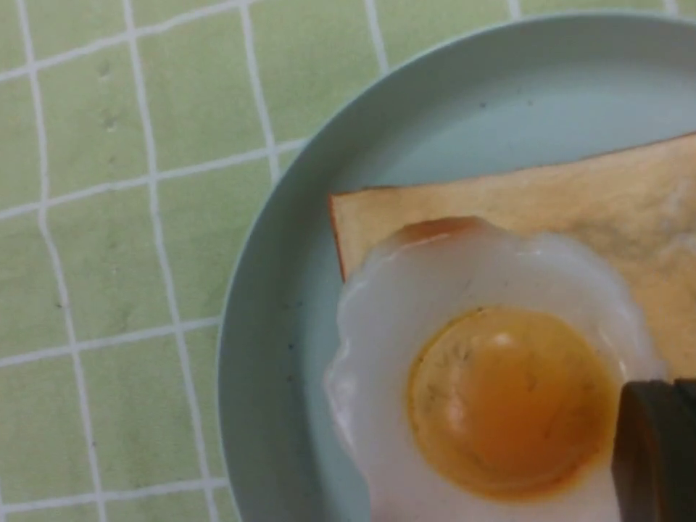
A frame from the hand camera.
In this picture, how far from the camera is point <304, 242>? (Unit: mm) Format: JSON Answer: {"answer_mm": 200}
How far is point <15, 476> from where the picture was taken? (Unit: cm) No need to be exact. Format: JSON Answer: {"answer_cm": 23}
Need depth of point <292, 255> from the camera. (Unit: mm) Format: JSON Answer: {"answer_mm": 199}
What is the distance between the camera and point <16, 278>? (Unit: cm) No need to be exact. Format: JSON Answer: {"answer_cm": 23}
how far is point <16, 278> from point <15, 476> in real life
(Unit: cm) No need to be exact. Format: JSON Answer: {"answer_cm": 7}
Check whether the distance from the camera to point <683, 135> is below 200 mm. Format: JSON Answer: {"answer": true}
